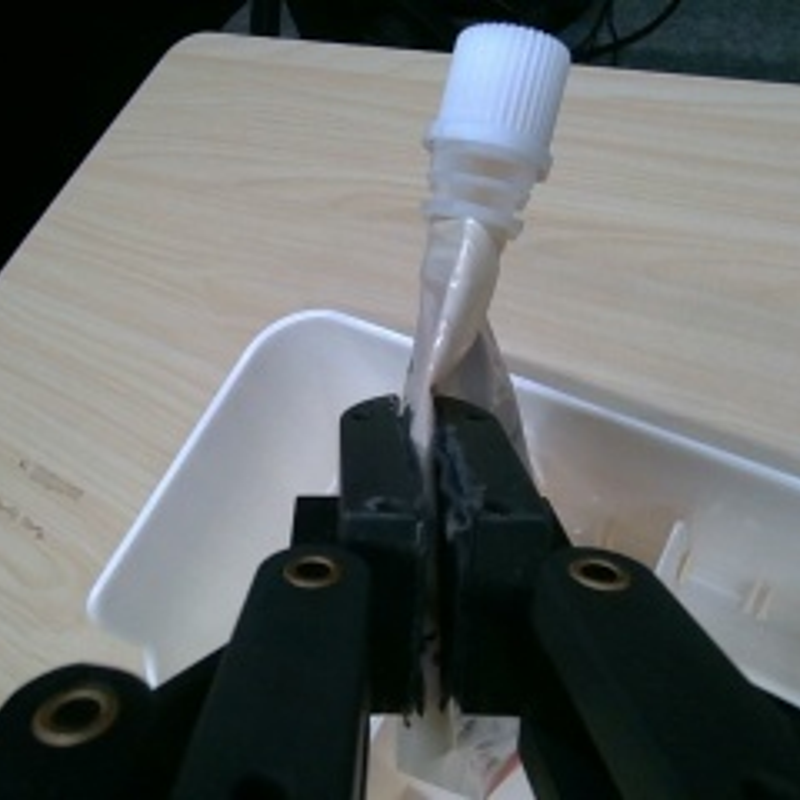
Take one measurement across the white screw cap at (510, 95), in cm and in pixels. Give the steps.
True span ≈ 1.4 cm
Endpoints: (446, 78), (559, 108)
Span in the image = √((559 - 446)² + (108 - 78)²) = 117 px
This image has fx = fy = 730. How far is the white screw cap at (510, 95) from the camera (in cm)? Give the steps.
Distance from the camera = focal length · true span / span in the image = 730 · 1.4 / 117 = 8.7 cm
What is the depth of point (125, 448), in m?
0.363
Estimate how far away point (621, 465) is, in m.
0.209
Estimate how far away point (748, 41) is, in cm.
117.7
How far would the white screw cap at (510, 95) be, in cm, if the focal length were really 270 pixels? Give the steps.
Distance from the camera = focal length · true span / span in the image = 270 · 1.4 / 117 = 3.2 cm
